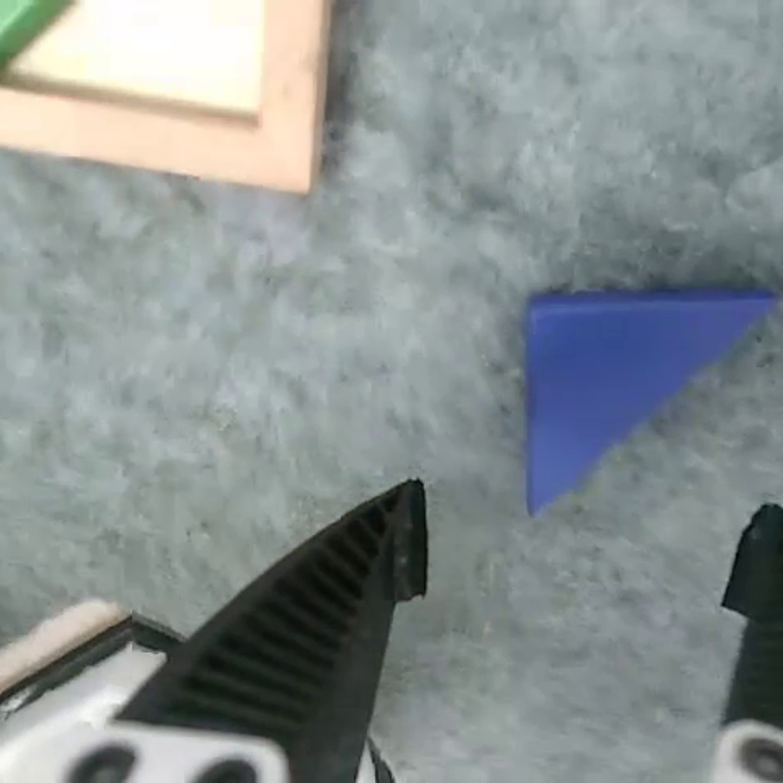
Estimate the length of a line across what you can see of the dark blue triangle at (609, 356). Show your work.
Actual span ≈ 3.2 cm
Endpoints: (552, 292), (655, 408)
Span in the image = sqrt((655 - 552)^2 + (408 - 292)^2) = 155 px
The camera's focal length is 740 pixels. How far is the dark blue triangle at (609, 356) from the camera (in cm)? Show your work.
Distance = focal length * actual span / span in the image = 740 * 3.2 / 155 = 15.3 cm
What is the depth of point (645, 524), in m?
0.174
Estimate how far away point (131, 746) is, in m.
0.072
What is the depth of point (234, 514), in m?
0.174
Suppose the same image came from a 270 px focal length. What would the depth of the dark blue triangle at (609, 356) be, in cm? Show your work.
Distance = focal length * actual span / span in the image = 270 * 3.2 / 155 = 5.6 cm
